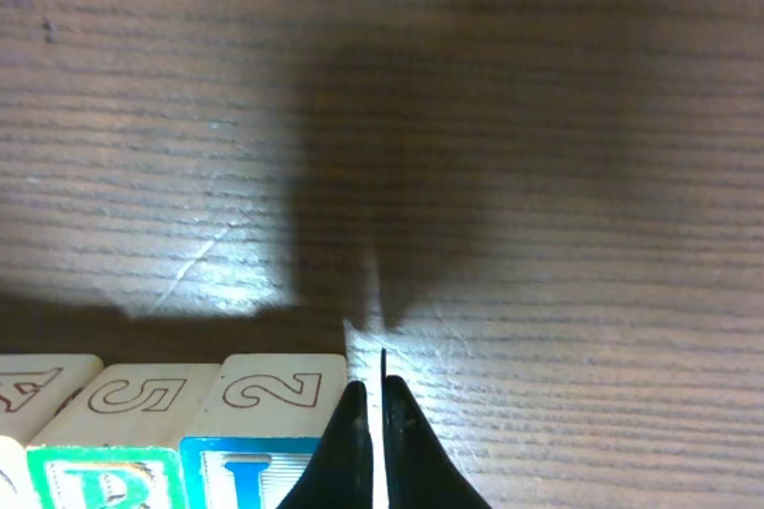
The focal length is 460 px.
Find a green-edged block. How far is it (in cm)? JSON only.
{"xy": [88, 478], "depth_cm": 8.8}
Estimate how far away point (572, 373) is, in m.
0.113
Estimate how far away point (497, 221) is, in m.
0.102
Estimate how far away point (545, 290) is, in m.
0.107
